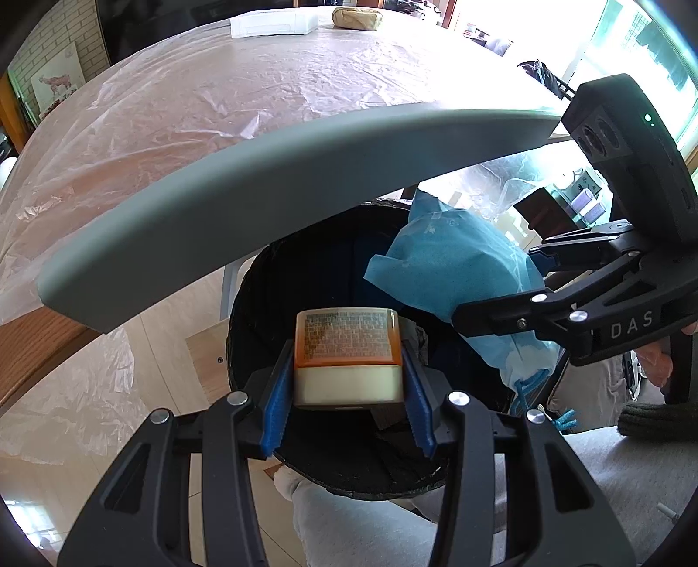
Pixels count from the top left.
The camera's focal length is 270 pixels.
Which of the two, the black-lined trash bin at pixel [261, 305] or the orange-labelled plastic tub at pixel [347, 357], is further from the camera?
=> Probably the black-lined trash bin.
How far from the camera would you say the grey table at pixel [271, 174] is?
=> It's roughly 6.2 centimetres from the lens.
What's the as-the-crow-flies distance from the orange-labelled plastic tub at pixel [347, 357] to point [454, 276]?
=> approx 6.2 centimetres
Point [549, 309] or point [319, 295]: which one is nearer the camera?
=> Point [549, 309], by the look of it.
